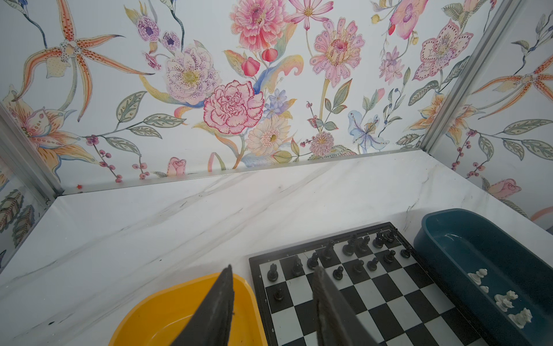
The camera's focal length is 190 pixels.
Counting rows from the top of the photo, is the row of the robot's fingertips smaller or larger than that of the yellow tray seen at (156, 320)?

smaller

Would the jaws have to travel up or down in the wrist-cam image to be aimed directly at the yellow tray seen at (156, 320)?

down

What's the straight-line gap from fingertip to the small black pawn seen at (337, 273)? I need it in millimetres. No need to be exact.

280

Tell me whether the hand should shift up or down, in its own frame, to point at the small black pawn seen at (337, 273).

down

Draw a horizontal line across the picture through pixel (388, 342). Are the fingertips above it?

yes

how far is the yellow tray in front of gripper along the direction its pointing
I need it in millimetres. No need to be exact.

86

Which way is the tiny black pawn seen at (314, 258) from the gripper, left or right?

right

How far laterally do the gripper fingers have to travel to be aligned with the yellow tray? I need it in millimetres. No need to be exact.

left by 154

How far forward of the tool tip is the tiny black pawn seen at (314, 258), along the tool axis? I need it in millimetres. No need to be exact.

168

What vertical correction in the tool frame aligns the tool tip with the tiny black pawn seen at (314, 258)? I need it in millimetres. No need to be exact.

down by 188

